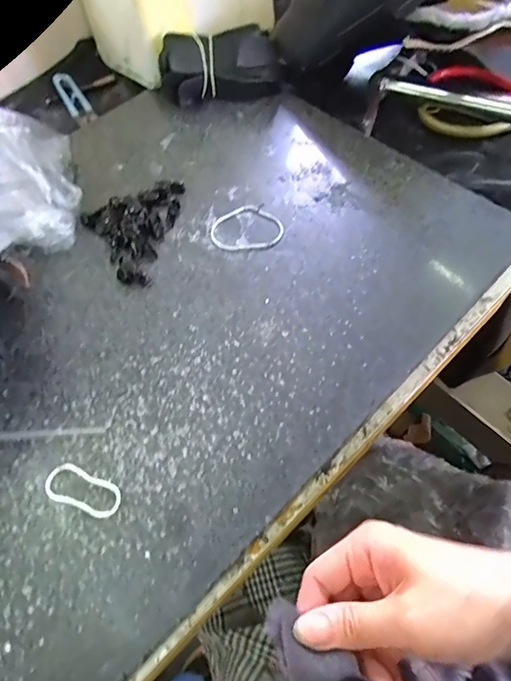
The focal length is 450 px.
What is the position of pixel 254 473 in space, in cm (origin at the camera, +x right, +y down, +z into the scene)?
(-0.1, 8.3, 27.8)

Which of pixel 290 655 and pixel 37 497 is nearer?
pixel 290 655

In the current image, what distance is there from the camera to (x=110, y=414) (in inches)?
11.88

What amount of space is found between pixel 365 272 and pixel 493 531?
22.6 cm

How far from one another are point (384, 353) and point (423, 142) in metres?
0.26

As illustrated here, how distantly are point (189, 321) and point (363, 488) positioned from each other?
8.55 inches

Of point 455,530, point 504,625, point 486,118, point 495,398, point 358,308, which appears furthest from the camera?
point 495,398

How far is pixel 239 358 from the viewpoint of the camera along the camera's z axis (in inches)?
12.54

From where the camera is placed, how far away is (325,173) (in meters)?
0.40

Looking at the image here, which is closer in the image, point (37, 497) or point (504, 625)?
point (504, 625)

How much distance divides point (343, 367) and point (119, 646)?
0.21m

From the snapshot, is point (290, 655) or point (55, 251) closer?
point (290, 655)

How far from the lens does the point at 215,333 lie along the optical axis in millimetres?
329

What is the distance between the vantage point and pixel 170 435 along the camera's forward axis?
0.960 ft

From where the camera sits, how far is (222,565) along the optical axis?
25.2cm

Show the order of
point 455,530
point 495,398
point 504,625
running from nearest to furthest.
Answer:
point 504,625, point 455,530, point 495,398

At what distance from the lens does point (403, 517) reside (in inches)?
15.17

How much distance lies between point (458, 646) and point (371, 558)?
5.1 centimetres

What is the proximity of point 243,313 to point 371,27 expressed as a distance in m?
0.30

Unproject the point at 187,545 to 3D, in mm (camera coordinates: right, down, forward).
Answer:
(-40, 120, 260)

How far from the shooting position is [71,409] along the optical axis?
0.31m

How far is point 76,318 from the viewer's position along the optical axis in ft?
1.12

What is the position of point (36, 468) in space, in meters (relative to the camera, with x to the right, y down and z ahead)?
(-0.141, 0.082, 0.286)
